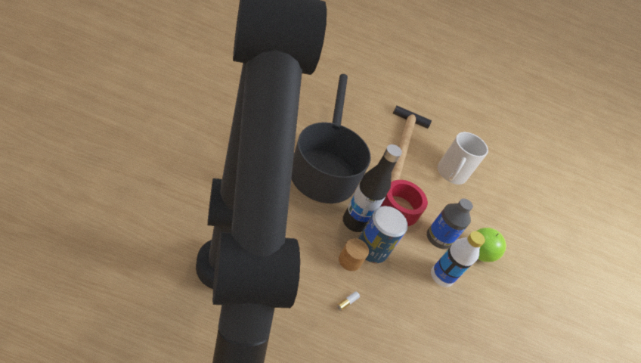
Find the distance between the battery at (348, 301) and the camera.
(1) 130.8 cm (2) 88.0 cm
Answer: 2
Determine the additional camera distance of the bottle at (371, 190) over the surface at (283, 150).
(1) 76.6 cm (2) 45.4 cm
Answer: 2
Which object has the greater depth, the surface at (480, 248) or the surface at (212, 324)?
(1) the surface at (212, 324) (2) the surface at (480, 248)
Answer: 2
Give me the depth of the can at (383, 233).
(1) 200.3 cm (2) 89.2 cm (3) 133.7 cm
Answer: 2
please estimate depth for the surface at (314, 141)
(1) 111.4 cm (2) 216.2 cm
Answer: 1
